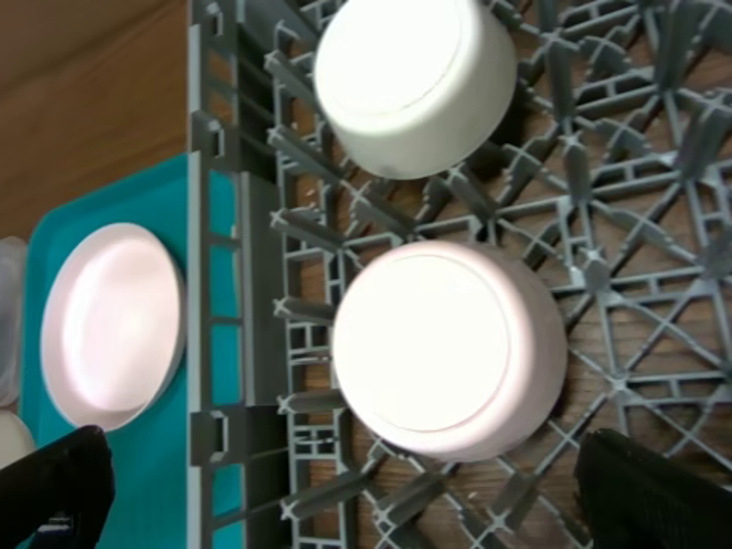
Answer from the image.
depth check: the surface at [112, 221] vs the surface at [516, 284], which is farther surface at [112, 221]
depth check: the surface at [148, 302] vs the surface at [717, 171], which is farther surface at [148, 302]
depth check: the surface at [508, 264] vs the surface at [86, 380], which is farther surface at [86, 380]
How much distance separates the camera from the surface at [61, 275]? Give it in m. 0.467
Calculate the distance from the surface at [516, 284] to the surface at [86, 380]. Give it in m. 0.412
